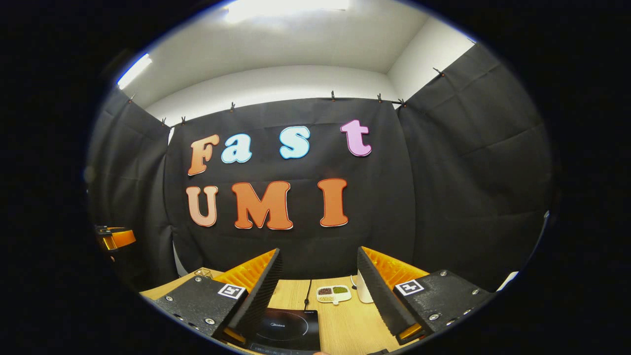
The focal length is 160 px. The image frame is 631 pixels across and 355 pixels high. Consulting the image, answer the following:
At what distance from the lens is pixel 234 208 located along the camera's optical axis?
0.901m

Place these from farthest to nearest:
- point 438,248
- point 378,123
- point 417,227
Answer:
1. point 378,123
2. point 417,227
3. point 438,248

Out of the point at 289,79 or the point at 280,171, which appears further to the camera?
the point at 289,79

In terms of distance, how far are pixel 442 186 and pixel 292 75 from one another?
2666mm

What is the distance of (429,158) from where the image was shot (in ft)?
2.804

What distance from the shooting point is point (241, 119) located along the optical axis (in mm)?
1088

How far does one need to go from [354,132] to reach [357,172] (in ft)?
1.092

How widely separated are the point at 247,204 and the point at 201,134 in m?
0.861

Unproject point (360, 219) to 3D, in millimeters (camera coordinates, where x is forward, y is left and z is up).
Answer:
(918, -270, -267)

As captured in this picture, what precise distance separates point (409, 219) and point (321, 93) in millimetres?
2107

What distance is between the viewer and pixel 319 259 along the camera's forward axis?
868mm

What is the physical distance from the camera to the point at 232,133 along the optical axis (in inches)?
41.09

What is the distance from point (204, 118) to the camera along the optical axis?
1.115 metres

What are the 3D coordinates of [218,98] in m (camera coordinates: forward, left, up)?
(1.808, 1.559, 1.482)

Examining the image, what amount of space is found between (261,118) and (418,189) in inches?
50.97

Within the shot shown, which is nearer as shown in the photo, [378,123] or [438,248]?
[438,248]

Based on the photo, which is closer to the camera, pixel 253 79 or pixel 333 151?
pixel 333 151

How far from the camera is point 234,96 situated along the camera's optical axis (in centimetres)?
184.0

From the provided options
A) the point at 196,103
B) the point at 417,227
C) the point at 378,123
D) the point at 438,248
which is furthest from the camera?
the point at 196,103

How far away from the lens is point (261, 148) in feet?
3.298

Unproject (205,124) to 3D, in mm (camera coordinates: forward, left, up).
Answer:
(1086, 1007, 586)

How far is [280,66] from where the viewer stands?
6.910ft

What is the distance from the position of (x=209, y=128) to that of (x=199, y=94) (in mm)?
1860
